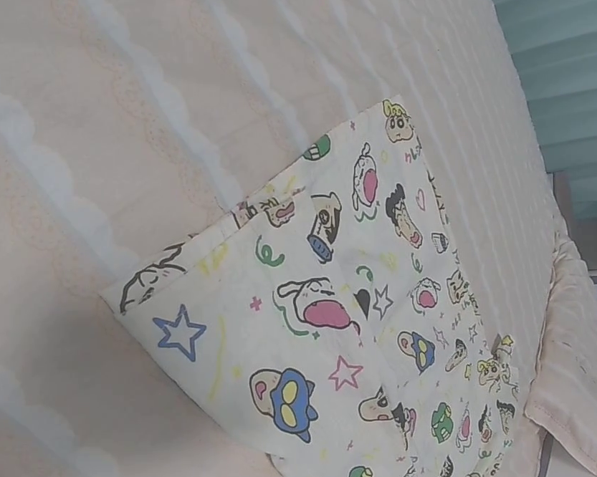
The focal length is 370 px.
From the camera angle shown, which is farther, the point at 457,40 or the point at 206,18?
the point at 457,40

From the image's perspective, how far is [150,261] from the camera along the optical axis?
0.542ft

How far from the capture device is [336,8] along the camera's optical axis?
1.100ft

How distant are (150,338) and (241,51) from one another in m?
0.190

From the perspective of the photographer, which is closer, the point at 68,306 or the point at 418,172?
the point at 68,306

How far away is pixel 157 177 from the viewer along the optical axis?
0.180 meters

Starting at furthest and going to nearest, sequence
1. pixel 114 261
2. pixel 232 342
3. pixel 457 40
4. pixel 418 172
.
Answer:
pixel 457 40 > pixel 418 172 > pixel 232 342 > pixel 114 261

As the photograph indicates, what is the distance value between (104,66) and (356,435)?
0.917ft

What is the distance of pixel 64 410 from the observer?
12.9 cm

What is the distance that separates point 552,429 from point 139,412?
1.008 m

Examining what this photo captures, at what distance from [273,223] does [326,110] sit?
125 millimetres

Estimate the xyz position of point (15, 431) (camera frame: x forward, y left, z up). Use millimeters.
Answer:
(116, 120, -76)

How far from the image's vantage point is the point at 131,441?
146mm

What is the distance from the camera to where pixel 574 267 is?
1.004 metres

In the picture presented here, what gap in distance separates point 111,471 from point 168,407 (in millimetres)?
42

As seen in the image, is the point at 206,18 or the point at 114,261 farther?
the point at 206,18

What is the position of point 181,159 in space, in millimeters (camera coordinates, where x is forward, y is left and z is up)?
(192, 61, 43)

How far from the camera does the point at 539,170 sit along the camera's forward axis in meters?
1.099

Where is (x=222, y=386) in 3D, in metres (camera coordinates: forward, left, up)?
(0.174, 0.038, -0.074)

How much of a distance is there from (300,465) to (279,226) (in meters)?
0.150

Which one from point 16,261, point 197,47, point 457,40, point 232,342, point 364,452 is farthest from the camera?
point 457,40

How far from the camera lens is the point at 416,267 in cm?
34.9

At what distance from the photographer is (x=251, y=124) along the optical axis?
0.232m
